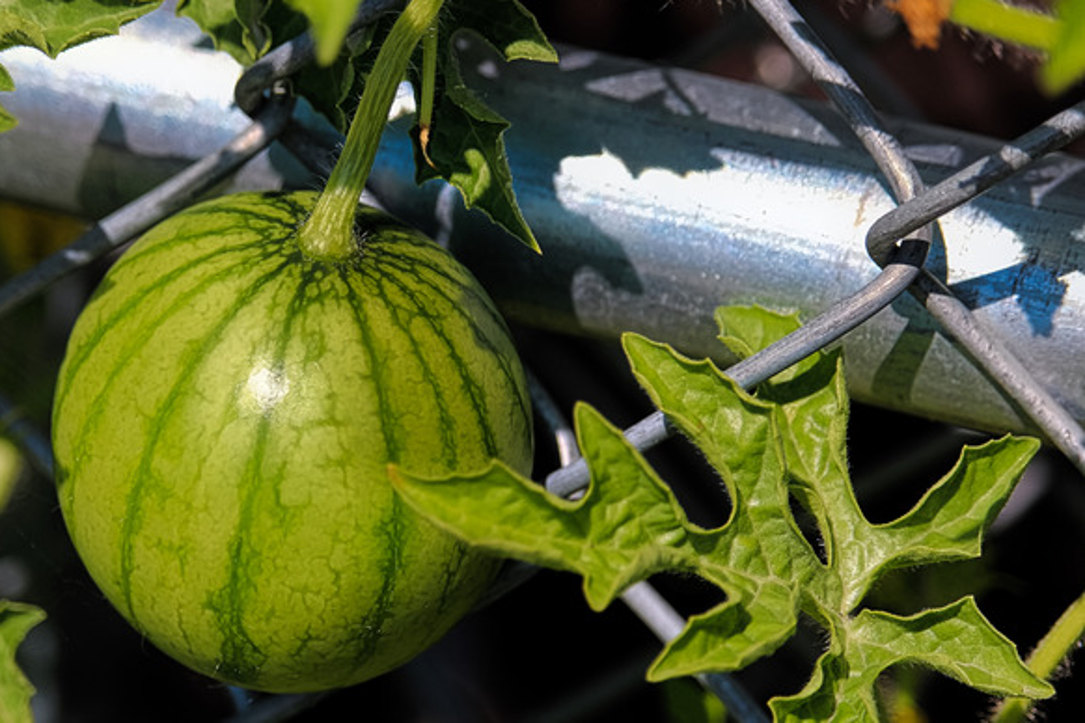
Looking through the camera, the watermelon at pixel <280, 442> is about 27.6 cm away.
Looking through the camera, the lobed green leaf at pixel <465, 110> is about 29.0 cm away.
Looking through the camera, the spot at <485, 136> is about 29.0 cm away.
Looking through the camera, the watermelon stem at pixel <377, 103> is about 27.7 cm away.
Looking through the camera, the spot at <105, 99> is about 32.0 cm away.
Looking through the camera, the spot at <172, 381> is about 28.4 cm away.
